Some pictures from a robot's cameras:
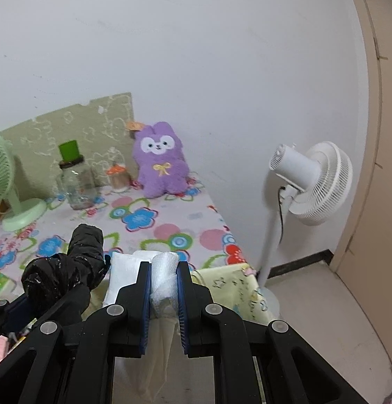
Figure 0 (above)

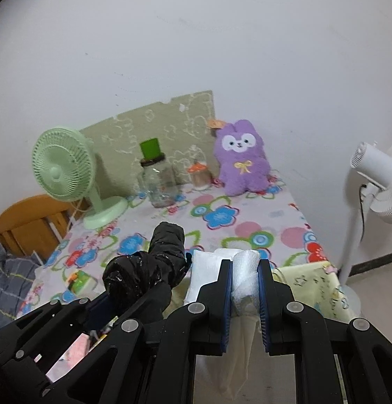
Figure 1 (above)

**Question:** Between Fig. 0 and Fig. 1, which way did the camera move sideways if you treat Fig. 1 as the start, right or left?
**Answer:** right

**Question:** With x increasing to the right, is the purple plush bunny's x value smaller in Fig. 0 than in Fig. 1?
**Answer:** yes

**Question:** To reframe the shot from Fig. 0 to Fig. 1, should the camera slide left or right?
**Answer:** left

